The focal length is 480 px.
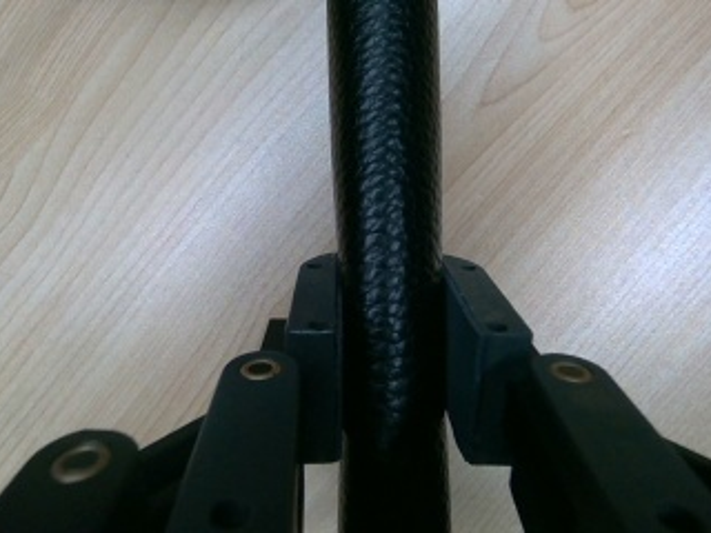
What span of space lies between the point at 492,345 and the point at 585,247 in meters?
0.109

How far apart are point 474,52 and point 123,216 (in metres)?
0.146

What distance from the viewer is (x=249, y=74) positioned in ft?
0.603

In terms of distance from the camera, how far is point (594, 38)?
0.172 metres

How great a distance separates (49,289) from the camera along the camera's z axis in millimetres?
185

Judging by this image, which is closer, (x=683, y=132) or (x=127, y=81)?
(x=683, y=132)

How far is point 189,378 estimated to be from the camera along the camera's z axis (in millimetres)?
178

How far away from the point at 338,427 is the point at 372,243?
3.4 cm

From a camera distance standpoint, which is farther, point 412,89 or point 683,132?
point 683,132

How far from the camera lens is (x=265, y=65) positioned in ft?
0.602

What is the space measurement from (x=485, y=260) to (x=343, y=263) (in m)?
0.088

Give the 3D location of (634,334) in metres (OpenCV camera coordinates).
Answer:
(0.094, 0.023, 0.164)

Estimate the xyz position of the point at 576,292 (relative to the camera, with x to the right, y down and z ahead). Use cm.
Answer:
(7.5, 0.9, 16.7)

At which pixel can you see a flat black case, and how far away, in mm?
[385, 223], 91 mm

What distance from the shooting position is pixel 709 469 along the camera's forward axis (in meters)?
0.063

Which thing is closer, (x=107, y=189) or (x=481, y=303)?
(x=481, y=303)

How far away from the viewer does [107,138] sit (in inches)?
7.38

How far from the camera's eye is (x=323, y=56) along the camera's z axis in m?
0.182
